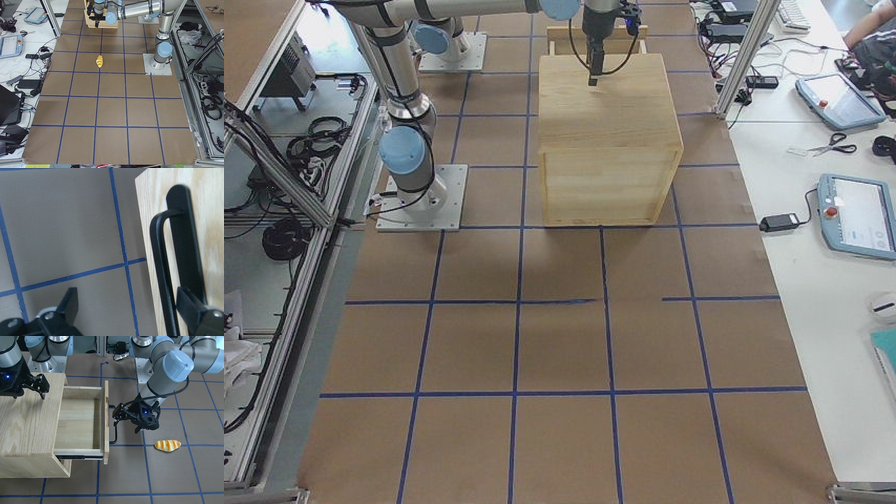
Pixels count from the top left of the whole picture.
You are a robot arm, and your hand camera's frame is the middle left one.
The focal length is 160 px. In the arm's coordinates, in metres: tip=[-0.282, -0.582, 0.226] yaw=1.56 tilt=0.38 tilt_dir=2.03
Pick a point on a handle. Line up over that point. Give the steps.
Handle: at (160, 273)
Going straight down, the gripper lands at: (88, 265)
Gap right in the image ≈ 0.026 m
Gap up in the image ≈ 0.018 m, after correcting for the viewing angle (in raw pixels, the point is below the landing spot)
Image right, in the arm's axes = (cos(yaw), sin(yaw)) = (cos(1.56), sin(1.56)) = (0.011, 1.000)
Image up, in the arm's axes = (-sin(yaw), cos(yaw)) = (-1.000, 0.011)
Move = gap right × image right + gap up × image up = 0.026 × (0.011, 1.000) + 0.018 × (-1.000, 0.011) = (-0.018, 0.026) m
Target = tip + move = (-0.282, -0.582) + (-0.018, 0.026) = (-0.300, -0.556) m
Distance to move = √((-0.018)² + 0.026²) = 0.032 m
Lined up already (within 0.02 m)? 0.032 ≥ 0.02, so no
